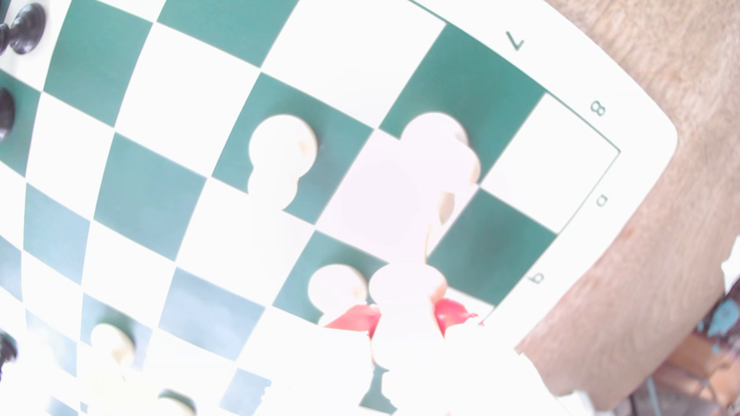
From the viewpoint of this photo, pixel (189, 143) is 5.1 inches away.
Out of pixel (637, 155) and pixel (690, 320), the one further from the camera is pixel (690, 320).
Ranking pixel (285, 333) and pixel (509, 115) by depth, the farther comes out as pixel (285, 333).
